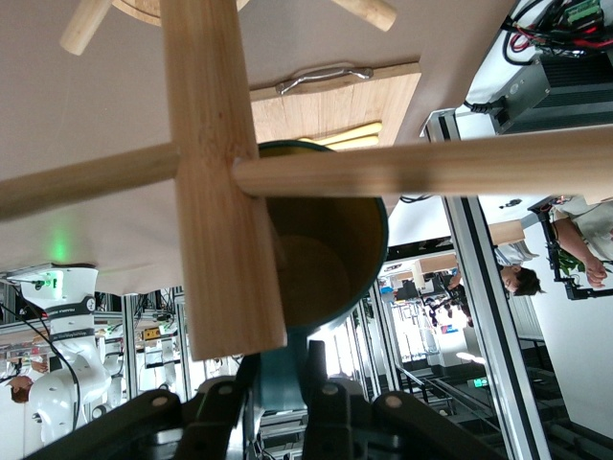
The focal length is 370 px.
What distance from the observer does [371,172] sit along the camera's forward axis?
71mm

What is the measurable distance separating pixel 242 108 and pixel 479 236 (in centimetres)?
51.1

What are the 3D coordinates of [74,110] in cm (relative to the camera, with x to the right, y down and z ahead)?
(-27.5, -14.4, 43.0)

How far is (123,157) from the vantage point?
0.302 feet

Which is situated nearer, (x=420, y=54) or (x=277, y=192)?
(x=277, y=192)

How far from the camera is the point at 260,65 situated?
16.30 inches

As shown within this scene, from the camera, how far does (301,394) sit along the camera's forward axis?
0.442 feet

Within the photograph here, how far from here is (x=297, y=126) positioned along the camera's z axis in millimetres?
521

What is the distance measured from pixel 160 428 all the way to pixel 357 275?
102mm

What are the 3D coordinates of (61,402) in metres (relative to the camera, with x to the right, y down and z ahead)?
(-0.665, 0.450, 0.987)

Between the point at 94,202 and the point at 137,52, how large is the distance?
415 mm

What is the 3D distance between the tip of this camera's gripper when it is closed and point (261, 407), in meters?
0.028

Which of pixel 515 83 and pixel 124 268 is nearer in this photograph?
pixel 515 83

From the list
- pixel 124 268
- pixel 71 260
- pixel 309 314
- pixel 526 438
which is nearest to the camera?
pixel 309 314

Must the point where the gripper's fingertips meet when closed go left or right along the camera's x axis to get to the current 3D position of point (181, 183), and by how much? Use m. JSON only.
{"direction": "left", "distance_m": 0.023}

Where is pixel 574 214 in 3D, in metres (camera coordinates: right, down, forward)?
(1.085, -0.082, 1.508)

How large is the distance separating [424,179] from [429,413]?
0.074 m

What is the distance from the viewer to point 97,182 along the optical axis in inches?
3.48

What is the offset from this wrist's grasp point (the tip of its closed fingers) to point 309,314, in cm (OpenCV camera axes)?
(1.0, -2.4, 1.3)

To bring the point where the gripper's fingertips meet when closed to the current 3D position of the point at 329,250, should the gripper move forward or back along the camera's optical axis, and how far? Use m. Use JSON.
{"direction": "forward", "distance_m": 0.026}

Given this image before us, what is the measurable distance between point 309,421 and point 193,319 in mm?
40

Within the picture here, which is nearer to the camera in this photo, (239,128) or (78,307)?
(239,128)

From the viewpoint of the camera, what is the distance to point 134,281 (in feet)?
4.871

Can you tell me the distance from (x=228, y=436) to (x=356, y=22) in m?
0.397

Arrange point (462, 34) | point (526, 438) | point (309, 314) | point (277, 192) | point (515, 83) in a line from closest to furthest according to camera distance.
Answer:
point (277, 192) < point (309, 314) < point (462, 34) < point (526, 438) < point (515, 83)

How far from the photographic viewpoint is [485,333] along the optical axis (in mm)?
512

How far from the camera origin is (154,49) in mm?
364
